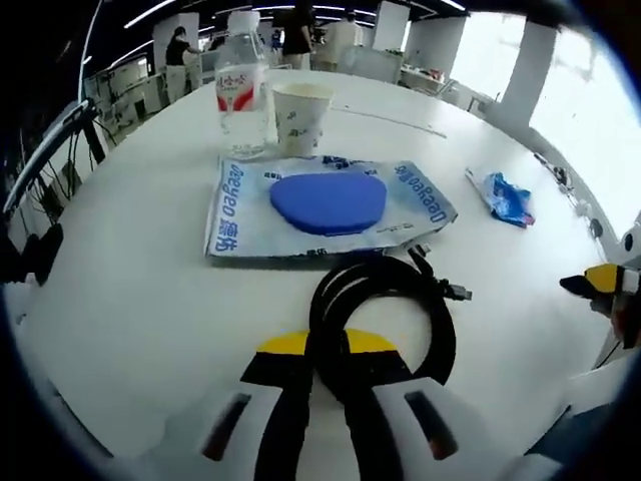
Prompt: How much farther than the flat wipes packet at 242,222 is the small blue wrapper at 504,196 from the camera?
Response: 9.0 cm.

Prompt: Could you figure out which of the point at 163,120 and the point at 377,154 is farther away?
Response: The point at 163,120.

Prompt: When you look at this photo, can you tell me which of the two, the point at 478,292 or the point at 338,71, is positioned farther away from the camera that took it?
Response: The point at 338,71.

